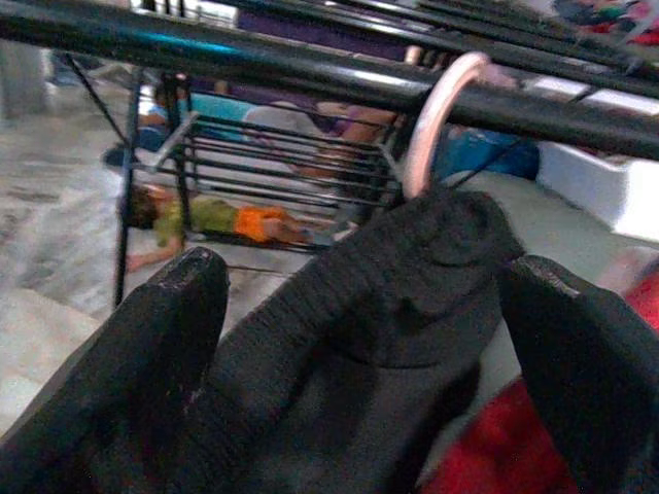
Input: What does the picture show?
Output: A dark knitted garment hangs from a light-coloured hook or ring on a black metal rack, with a gripper's black fingers in front and blurry people behind.
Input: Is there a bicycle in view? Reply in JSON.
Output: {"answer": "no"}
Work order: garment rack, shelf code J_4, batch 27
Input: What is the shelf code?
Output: J_4
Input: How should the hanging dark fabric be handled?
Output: Grip it gently and ease it off the rack without pulling, so the knit doesn't stretch or snag.
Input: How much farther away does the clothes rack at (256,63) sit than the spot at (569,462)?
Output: 7.7 cm
